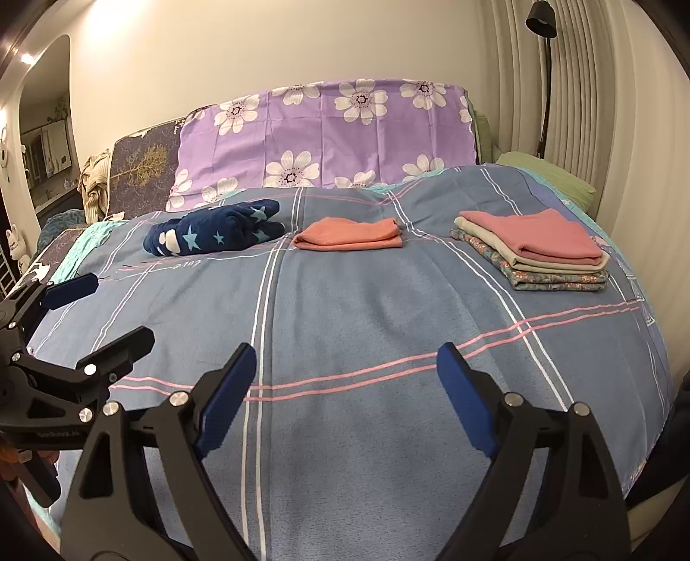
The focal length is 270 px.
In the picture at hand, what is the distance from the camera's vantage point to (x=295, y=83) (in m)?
1.039

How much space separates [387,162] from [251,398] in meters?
1.055

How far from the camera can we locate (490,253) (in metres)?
0.373

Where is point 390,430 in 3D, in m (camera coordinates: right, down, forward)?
(0.040, 0.140, 0.203)

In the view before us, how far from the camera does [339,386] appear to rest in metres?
0.246

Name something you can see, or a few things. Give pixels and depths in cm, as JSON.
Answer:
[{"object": "blue plaid bed cover", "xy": [366, 310], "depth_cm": 32.6}, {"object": "folded salmon garment", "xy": [349, 234], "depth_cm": 47.1}, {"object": "purple flowered pillow", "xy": [328, 138], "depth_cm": 103.4}, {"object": "green pillow", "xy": [564, 180], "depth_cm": 64.3}, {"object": "rolled navy star-print garment", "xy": [215, 233], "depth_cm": 48.0}]

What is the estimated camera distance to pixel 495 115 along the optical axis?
1180mm

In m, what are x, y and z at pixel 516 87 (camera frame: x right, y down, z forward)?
(0.855, -0.930, 0.871)

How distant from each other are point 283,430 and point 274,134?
3.714 feet

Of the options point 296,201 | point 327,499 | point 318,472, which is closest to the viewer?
point 327,499

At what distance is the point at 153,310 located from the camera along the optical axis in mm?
347

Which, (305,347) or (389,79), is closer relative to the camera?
(305,347)

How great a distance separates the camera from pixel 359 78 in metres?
1.062

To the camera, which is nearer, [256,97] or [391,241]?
[391,241]

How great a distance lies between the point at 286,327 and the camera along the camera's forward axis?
312 millimetres

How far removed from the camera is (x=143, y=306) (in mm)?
358

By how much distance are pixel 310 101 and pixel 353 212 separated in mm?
673

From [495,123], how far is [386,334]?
1564mm
